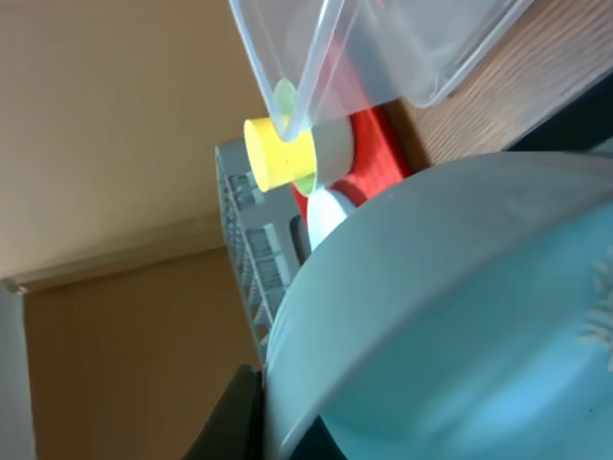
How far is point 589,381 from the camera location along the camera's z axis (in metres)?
0.123

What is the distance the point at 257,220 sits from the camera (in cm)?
66.3

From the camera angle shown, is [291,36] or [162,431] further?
[162,431]

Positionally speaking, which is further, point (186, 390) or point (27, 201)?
point (186, 390)

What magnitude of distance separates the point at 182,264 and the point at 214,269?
0.311 ft

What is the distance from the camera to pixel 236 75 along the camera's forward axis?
692mm

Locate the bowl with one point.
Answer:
(480, 319)

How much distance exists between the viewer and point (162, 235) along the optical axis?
116.0cm

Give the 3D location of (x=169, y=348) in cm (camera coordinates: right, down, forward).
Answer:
(-38.2, 33.0, 116.0)

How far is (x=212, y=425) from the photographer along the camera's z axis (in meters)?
0.064

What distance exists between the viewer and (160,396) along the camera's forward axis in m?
1.125

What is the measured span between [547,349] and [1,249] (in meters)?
1.148

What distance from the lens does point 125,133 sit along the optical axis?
0.728m

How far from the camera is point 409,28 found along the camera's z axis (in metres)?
0.204

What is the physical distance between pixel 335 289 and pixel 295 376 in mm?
17

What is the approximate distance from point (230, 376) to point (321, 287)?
3.779 feet

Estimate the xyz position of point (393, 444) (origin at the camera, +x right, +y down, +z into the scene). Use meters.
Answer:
(0.025, 0.063, 0.127)

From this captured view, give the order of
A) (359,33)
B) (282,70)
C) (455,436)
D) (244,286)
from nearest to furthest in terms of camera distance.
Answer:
(455,436) < (359,33) < (282,70) < (244,286)
